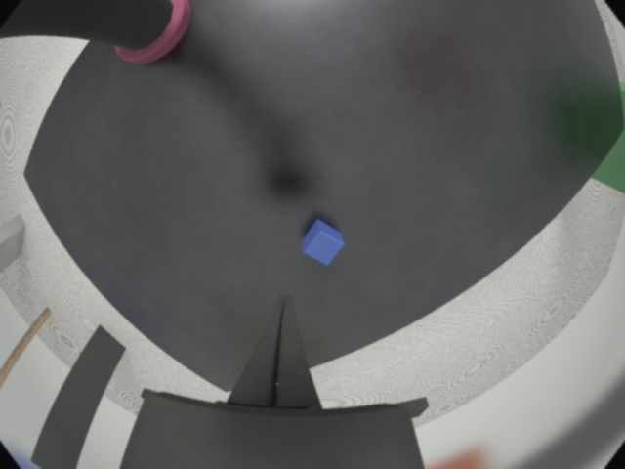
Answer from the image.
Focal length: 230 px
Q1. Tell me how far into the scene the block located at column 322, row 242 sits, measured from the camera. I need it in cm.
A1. 22.6

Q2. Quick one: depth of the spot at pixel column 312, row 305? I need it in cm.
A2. 30.2

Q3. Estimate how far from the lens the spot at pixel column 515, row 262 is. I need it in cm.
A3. 118.5

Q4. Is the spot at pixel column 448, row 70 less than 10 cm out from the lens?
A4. Nope

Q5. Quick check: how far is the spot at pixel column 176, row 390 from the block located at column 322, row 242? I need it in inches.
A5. 95.8

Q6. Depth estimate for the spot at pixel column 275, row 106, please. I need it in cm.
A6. 19.4

